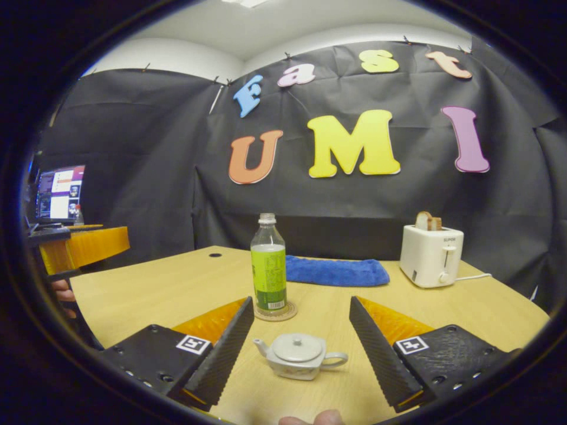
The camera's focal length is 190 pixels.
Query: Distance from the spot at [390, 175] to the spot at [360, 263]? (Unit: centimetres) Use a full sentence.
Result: A straight line from the spot at [360, 263] to the spot at [390, 175] would be 37.2cm long.
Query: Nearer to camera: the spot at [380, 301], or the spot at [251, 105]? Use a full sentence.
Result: Between the spot at [380, 301] and the spot at [251, 105], the one more in the foreground is the spot at [380, 301].
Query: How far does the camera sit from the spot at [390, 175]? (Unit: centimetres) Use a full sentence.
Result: Along the camera's viewing axis, the spot at [390, 175] is 58.5cm out.
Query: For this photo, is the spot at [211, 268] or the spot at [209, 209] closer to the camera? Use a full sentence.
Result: Weighing the spot at [211, 268] against the spot at [209, 209] for camera distance, the nearer is the spot at [211, 268].
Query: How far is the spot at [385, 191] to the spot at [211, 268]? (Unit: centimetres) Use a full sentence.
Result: The actual distance between the spot at [385, 191] and the spot at [211, 268] is close to 68.9cm.
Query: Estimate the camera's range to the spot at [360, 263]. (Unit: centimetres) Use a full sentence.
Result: The estimated depth of the spot at [360, 263] from the camera is 57.2cm.
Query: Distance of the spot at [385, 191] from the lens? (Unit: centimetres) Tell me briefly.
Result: Measured from the camera, the spot at [385, 191] is 59.9cm away.
